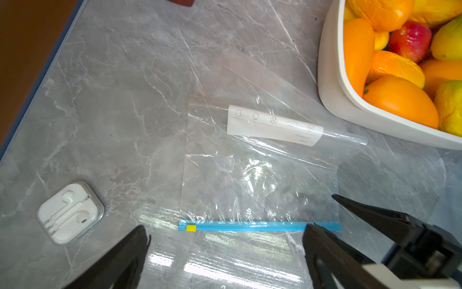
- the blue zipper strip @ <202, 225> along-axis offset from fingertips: 101 millimetres
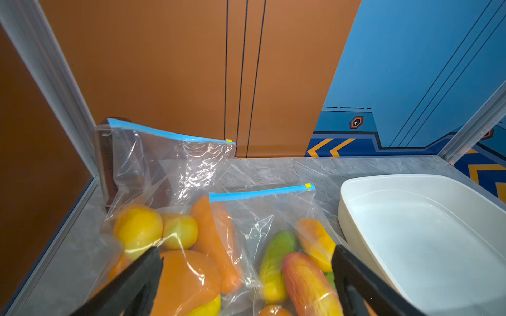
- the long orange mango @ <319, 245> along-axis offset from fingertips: 131 millimetres
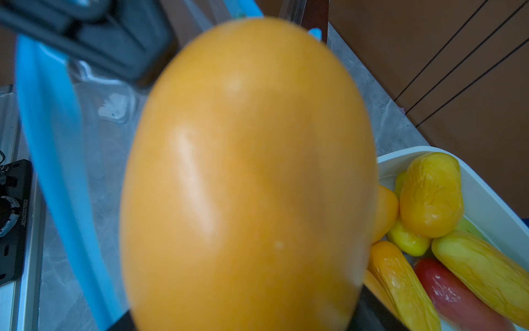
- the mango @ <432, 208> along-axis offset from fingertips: 115 millimetres
